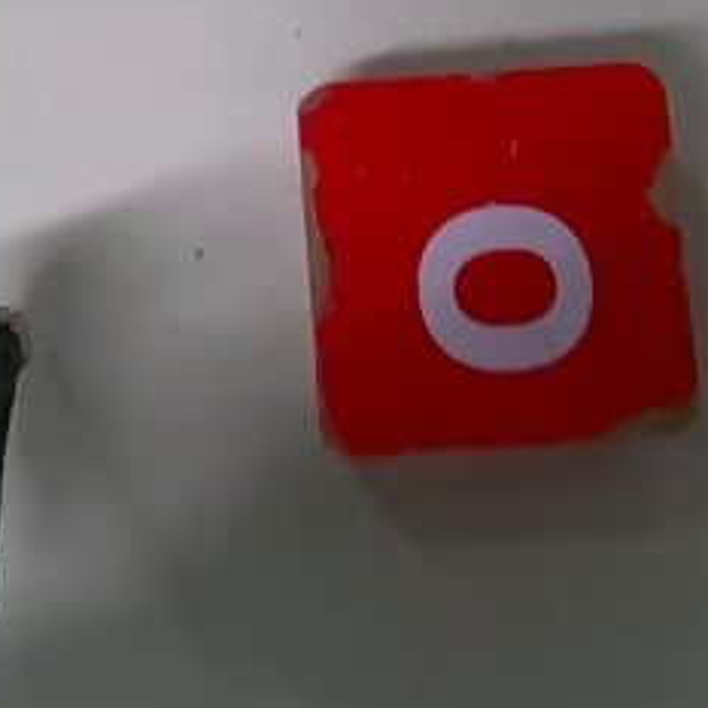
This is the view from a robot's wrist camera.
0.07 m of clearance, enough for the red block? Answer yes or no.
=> Yes
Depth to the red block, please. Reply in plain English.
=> Looking through the camera, the red block is about 0.102 m away.
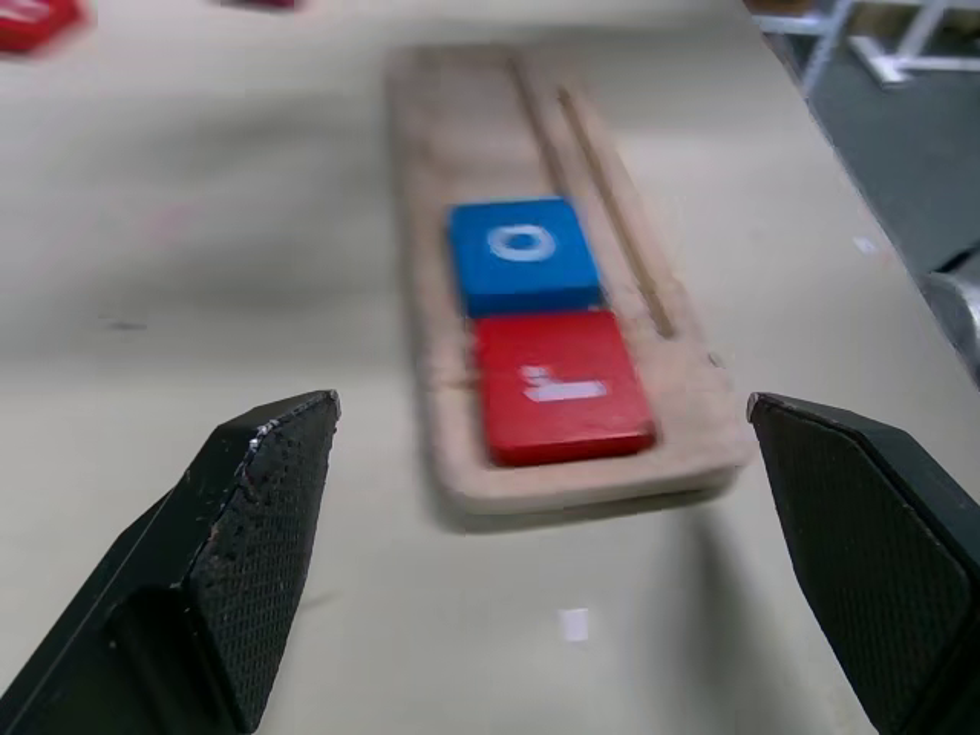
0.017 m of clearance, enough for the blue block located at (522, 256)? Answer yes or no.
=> No
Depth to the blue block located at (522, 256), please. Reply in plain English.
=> Looking through the camera, the blue block located at (522, 256) is about 0.143 m away.
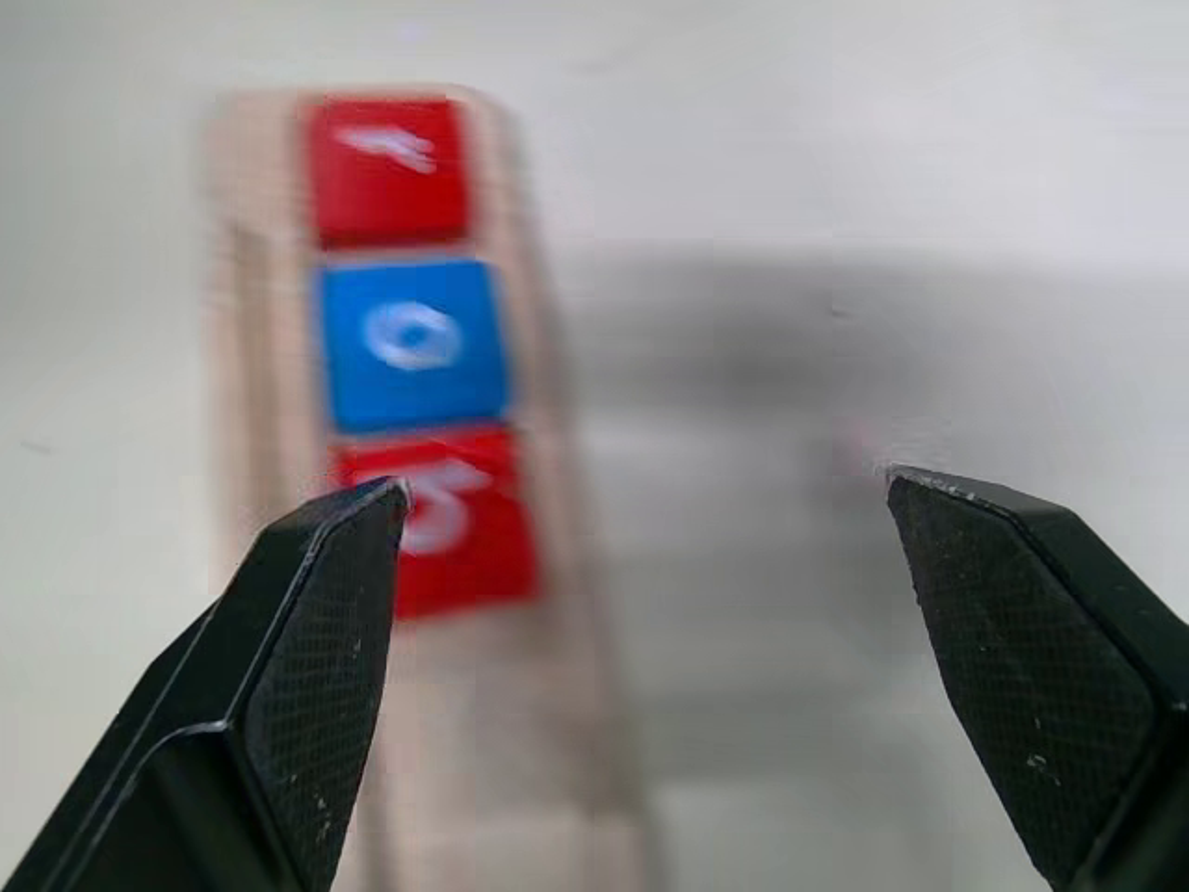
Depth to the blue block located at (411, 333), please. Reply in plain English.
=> Looking through the camera, the blue block located at (411, 333) is about 0.136 m away.
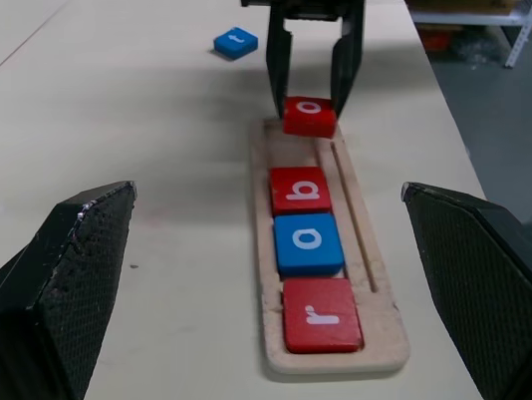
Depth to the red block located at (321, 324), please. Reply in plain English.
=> Looking through the camera, the red block located at (321, 324) is about 0.165 m away.
